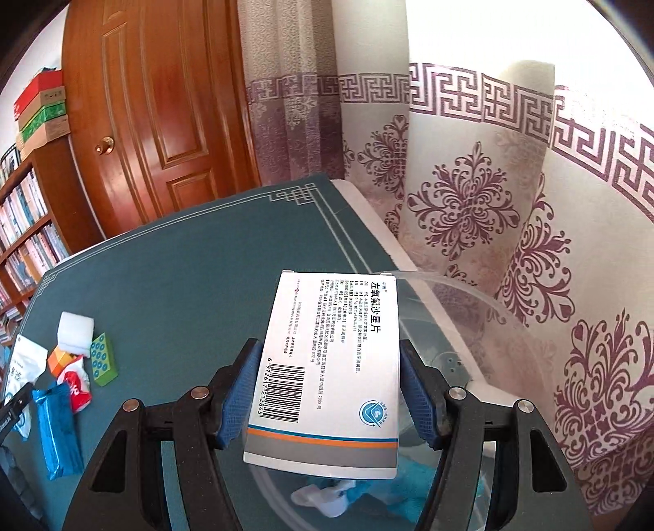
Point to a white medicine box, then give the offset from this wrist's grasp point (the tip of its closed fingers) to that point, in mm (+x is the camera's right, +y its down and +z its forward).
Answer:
(327, 347), offset (-1, -5, -19)

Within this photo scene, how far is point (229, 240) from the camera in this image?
0.330m

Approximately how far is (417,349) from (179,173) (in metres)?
0.957

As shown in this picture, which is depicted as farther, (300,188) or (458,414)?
(300,188)

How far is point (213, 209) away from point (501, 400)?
0.470 metres

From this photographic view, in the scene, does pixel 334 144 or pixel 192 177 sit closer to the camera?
pixel 334 144

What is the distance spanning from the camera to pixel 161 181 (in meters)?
0.751

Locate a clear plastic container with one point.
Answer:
(450,282)

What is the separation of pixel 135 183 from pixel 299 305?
1.009 metres

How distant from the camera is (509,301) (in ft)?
0.577

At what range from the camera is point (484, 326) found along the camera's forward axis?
0.191m

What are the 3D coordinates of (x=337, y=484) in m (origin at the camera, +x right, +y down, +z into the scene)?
(0.005, 0.106, 0.097)

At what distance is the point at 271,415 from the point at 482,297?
0.191m

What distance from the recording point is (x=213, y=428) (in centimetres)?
6.1

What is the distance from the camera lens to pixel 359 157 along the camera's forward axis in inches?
14.87

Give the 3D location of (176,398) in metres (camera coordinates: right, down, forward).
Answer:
(-0.133, 0.106, 0.173)

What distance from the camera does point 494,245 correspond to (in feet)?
0.825

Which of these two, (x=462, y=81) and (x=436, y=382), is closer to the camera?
(x=436, y=382)

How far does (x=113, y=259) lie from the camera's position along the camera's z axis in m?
0.330
